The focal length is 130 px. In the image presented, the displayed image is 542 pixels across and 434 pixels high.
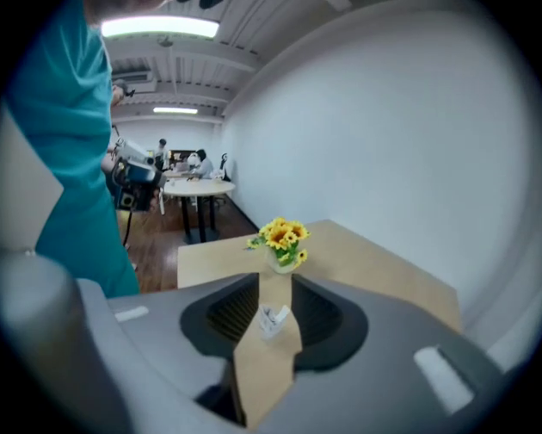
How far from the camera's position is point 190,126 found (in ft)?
11.692

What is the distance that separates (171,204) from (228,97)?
3.186 meters

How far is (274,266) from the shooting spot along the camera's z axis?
431mm

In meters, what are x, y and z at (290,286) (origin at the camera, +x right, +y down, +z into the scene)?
(0.062, 0.224, 0.389)

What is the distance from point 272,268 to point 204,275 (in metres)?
0.231

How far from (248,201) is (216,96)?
10.000 ft

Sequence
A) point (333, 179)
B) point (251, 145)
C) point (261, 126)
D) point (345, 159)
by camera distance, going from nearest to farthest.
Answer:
point (345, 159) → point (333, 179) → point (261, 126) → point (251, 145)

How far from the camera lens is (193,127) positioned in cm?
362.5

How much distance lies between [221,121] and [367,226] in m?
4.985

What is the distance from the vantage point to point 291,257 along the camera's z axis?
0.369m

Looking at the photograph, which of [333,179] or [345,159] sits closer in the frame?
[345,159]

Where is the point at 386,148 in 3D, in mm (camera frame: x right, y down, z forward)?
(674, -395, 543)

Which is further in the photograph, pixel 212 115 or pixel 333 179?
pixel 212 115

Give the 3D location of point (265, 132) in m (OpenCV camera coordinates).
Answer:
(-0.081, -1.162, 1.581)

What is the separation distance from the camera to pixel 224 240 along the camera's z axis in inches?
22.59

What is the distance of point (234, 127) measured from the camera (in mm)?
2577

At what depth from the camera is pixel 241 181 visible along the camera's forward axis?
2.471 metres

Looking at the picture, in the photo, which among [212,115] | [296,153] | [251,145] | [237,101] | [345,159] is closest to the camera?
[345,159]

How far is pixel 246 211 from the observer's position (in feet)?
7.859

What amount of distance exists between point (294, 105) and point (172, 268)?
7.285 feet

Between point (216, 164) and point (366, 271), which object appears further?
point (216, 164)

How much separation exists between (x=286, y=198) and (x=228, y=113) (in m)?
3.418

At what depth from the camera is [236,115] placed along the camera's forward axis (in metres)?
2.452
